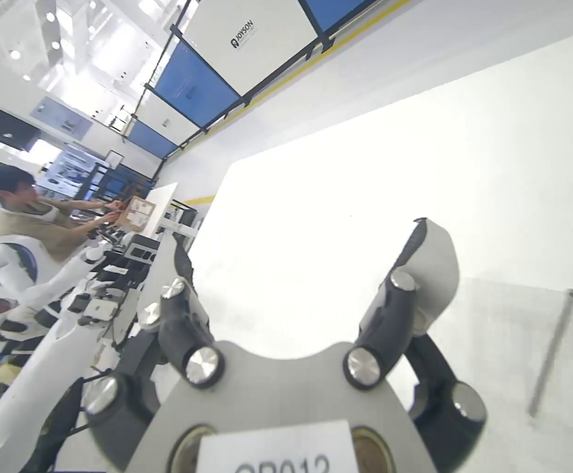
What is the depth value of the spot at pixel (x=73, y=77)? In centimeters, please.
Roughly 402 cm from the viewpoint.

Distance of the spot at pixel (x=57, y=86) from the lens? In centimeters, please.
The depth is 391 cm.

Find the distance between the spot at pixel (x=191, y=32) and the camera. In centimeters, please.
It's 212 cm away.

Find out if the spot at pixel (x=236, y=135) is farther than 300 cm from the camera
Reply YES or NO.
NO

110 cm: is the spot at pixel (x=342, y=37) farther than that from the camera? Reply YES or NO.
YES

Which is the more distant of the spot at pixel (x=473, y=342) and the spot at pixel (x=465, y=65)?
The spot at pixel (x=465, y=65), it's more distant.

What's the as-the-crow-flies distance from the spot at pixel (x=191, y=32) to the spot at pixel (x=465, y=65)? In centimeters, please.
Looks like 261 cm.

